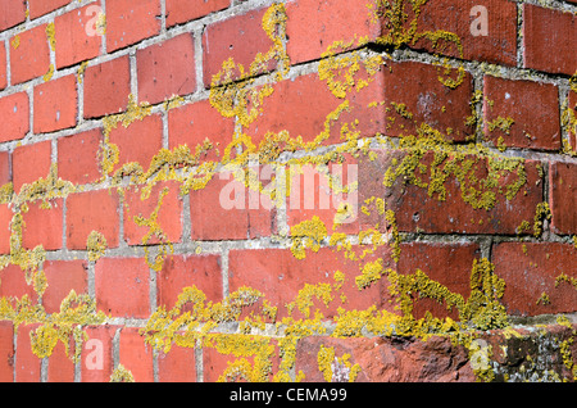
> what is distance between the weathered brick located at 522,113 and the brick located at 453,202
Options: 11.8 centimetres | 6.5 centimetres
11.8 centimetres
